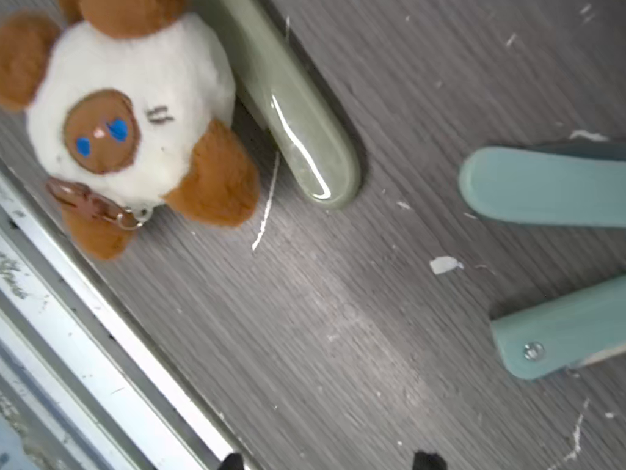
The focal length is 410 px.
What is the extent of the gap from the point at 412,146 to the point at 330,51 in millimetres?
42

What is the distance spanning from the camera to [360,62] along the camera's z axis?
5.54 inches

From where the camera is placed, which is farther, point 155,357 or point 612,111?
point 155,357

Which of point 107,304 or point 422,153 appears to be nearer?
point 422,153

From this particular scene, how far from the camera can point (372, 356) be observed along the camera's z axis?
0.528ft

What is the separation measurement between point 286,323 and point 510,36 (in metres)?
0.125

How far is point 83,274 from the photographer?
188 mm

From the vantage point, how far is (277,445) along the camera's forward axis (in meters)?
0.181

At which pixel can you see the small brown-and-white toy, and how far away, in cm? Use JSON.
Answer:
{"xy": [129, 104], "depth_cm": 12.5}

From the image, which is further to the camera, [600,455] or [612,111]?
[600,455]

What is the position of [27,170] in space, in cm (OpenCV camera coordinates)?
(-12.2, -2.6, 18.6)

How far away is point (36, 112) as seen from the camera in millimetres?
136

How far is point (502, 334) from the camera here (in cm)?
13.8

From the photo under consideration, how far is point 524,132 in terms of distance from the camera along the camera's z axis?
13.1cm

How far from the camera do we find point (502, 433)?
15.3cm

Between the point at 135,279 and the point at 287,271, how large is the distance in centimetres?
6.9

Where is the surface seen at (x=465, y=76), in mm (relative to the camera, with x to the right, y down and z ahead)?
(51, -49, 132)

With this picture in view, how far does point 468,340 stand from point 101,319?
15.8 centimetres
